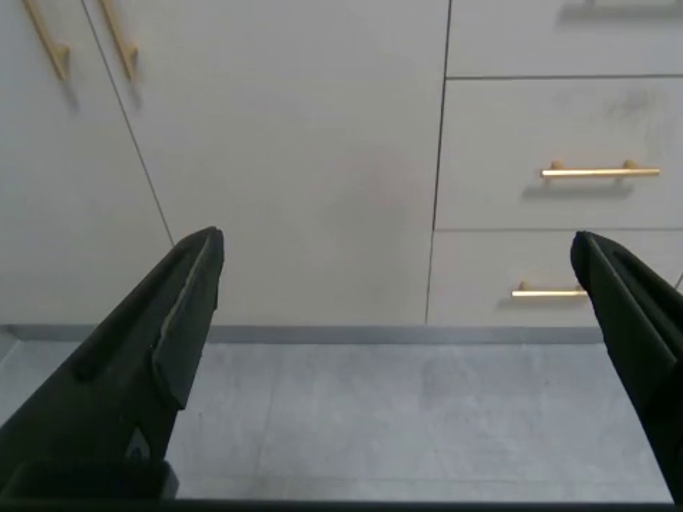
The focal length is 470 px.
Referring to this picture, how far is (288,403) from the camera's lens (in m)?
0.798

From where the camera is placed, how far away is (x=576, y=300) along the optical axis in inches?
27.58

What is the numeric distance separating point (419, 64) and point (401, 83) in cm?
2.7

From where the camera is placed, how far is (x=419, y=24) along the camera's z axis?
0.472 m

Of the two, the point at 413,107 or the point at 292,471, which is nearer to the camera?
the point at 413,107

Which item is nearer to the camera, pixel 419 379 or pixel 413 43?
pixel 413 43

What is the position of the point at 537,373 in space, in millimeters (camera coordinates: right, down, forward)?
(341, 204, 791)

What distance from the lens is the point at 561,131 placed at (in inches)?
20.95

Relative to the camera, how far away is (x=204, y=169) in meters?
0.613

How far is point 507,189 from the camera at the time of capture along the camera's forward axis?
58.7 centimetres

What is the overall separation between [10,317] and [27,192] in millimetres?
304

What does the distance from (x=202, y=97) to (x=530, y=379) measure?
0.668 m

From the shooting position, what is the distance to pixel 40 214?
68.6 centimetres

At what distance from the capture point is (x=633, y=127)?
1.717ft

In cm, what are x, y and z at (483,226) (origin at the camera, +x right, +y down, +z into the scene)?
(19.4, -4.0, 62.5)

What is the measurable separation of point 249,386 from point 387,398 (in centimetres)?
24.6

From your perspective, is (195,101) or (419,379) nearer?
(195,101)

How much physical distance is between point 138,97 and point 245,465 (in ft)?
1.801

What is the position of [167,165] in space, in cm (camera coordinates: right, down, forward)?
(-22.4, -11.7, 61.6)

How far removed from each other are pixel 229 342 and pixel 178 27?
1.878 ft

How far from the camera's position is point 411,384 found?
2.598 feet
